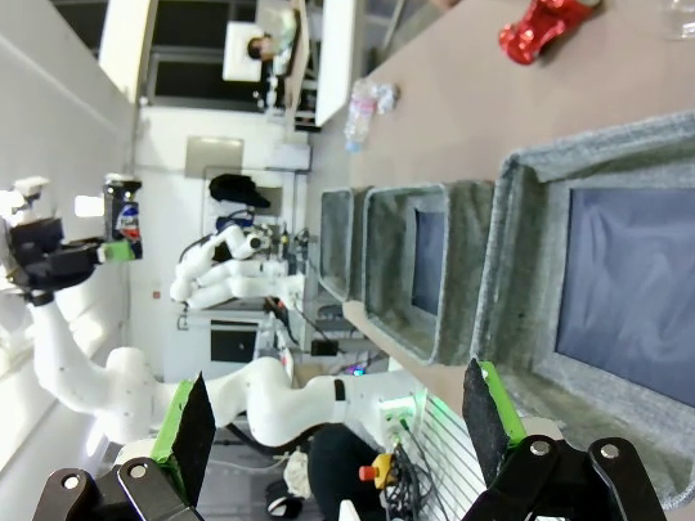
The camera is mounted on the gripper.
Operator: Say the depth of the spot at pixel column 187, row 72. (Unit: cm) Return JSON.
Robot: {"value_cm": 587}
Operator: Between the spot at pixel column 418, row 124 and the spot at pixel column 13, row 103, what's the distance? (Unit: cm) Return JSON.
Robot: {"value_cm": 291}
Operator: camera distance: the spot at pixel column 424, row 452 less than the spot at pixel column 418, row 124? Return JSON.
Robot: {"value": false}
